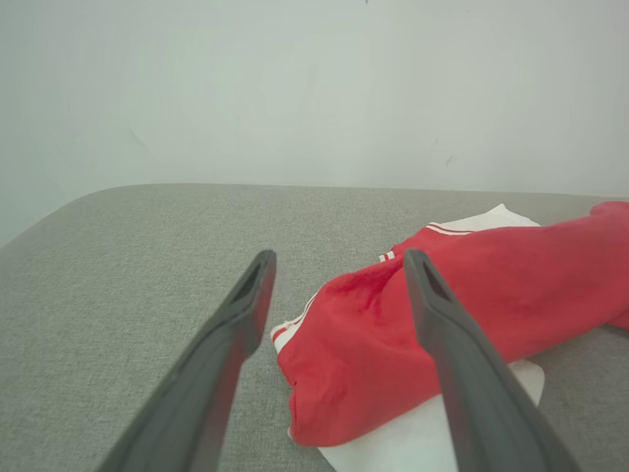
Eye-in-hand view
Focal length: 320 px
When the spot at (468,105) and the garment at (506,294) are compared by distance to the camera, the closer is the garment at (506,294).
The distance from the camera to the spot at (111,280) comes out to 28.1 centimeters.
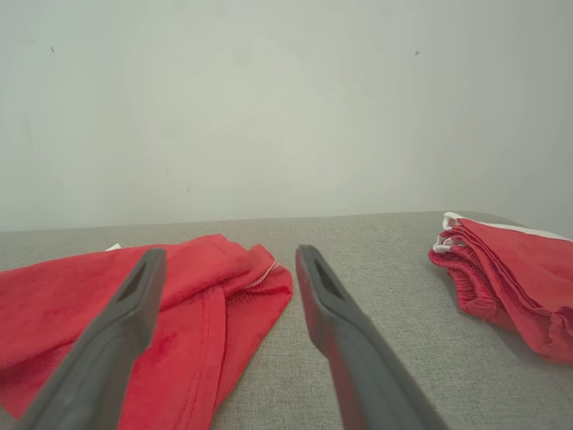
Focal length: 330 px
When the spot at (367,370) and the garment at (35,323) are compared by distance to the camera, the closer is the spot at (367,370).
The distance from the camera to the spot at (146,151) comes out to 56.2 centimeters.
